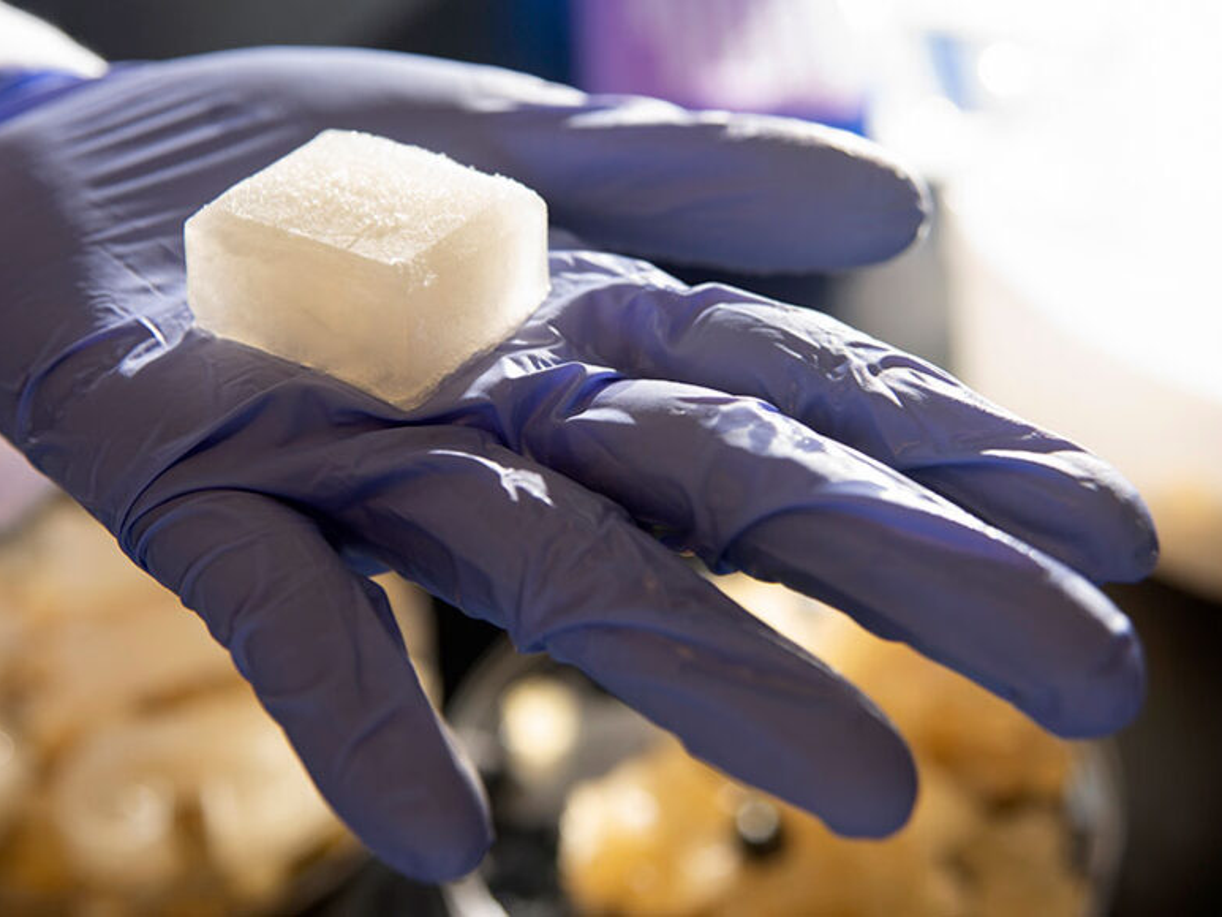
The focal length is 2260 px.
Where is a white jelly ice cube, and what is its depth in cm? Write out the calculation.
Position in the image: (370, 263)
Edges: (185, 256), (546, 266)
Size in pixels = sqrt((546 - 185)^2 + (266 - 256)^2) = 361 px
True size ≈ 5.2 cm
Distance from the camera = focal length * true size / size in pixels = 2260 * 5.2 / 361 = 32.6 cm
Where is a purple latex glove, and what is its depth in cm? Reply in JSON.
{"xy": [511, 440], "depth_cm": 32.1}
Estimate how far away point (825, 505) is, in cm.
29.2
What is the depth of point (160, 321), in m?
0.343
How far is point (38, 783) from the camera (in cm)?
48.1
